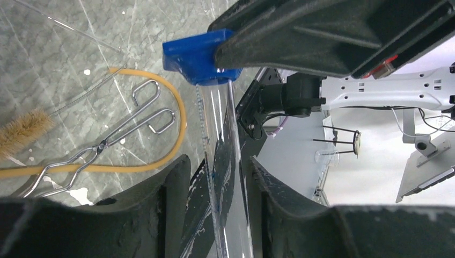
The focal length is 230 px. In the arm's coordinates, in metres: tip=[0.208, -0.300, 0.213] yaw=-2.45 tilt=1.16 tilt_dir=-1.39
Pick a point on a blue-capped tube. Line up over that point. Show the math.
Blue-capped tube: pixel (217, 135)
Spot straight below the gripper: (97, 147)
Error right in the picture ≈ -0.023 m (measured in the arm's xy plane; from this camera angle, the point appears right of the landing spot)
Error up in the picture ≈ 0.014 m
Picture right, in the arm's axes = (cos(yaw), sin(yaw)) = (cos(-2.45), sin(-2.45)) = (-0.770, -0.638)
Picture up, in the arm's axes = (-sin(yaw), cos(yaw)) = (0.638, -0.770)
Move = error right * picture right + error up * picture up = -0.023 * (-0.770, -0.638) + 0.014 * (0.638, -0.770) = (0.027, 0.004) m
Goal = tip + move = (0.208, -0.300) + (0.027, 0.004) = (0.235, -0.296) m
Length of the move = sqrt(0.027^2 + 0.004^2) = 0.027 m
Lined up already (within 0.02 m)? 0.027 >= 0.02, so no
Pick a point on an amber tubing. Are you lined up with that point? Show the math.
Amber tubing: pixel (183, 117)
Spot straight below the gripper: (97, 147)
Error right in the picture ≈ 0.132 m
Error up in the picture ≈ 0.048 m
Picture right, in the arm's axes = (cos(yaw), sin(yaw)) = (cos(-2.45), sin(-2.45)) = (-0.770, -0.638)
Picture up, in the arm's axes = (-sin(yaw), cos(yaw)) = (0.638, -0.770)
Move = error right * picture right + error up * picture up = 0.132 * (-0.770, -0.638) + 0.048 * (0.638, -0.770) = (-0.071, -0.121) m
Goal = tip + move = (0.208, -0.300) + (-0.071, -0.121) = (0.137, -0.421) m
Length of the move = sqrt((-0.071)^2 + (-0.121)^2) = 0.140 m
Lined up (within 0.02 m)? 0.140 >= 0.02, so no
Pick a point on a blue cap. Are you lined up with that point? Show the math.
Blue cap: pixel (197, 55)
Spot straight below the gripper: (97, 147)
Error right in the picture ≈ -0.039 m (measured in the arm's xy plane; from this camera angle, the point appears right of the landing spot)
Error up in the picture ≈ 0.050 m
Picture right, in the arm's axes = (cos(yaw), sin(yaw)) = (cos(-2.45), sin(-2.45)) = (-0.770, -0.638)
Picture up, in the arm's axes = (-sin(yaw), cos(yaw)) = (0.638, -0.770)
Move = error right * picture right + error up * picture up = -0.039 * (-0.770, -0.638) + 0.050 * (0.638, -0.770) = (0.062, -0.014) m
Goal = tip + move = (0.208, -0.300) + (0.062, -0.014) = (0.270, -0.314) m
Length of the move = sqrt(0.062^2 + (-0.014)^2) = 0.064 m
Lined up (within 0.02 m)? 0.064 >= 0.02, so no
